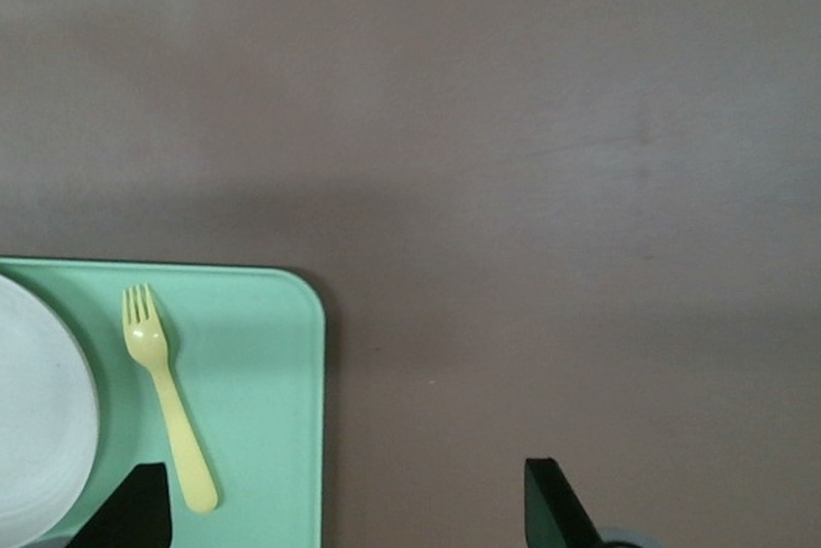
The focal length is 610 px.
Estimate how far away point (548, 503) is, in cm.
12.5
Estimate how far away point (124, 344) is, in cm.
39.9
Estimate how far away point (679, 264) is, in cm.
37.1
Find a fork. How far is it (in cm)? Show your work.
Location: (169, 395)
Edges: (129, 287), (202, 513)
Apparent span = sqrt((202 - 129)^2 + (513 - 287)^2) = 237 px
True span ≈ 15.9 cm
Distance from the camera = focal length * true span / apparent span = 610 * 15.9 / 237 = 40.9 cm
